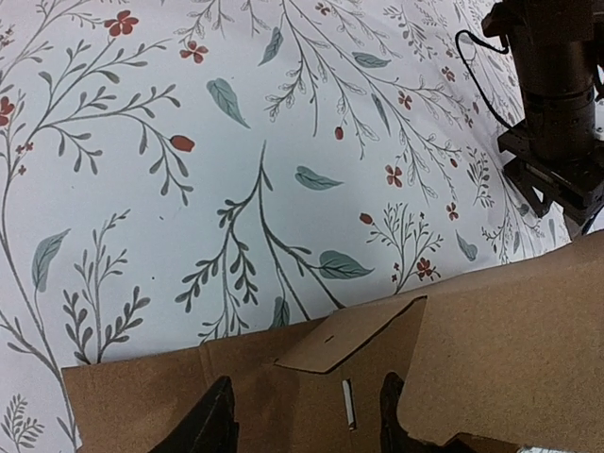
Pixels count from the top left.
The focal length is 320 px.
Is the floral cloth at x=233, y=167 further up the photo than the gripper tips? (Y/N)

Y

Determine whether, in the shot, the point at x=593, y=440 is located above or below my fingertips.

Below

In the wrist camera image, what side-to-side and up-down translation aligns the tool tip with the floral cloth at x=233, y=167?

Left 3.3 cm and up 5.1 cm

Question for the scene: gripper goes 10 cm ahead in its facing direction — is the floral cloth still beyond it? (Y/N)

N

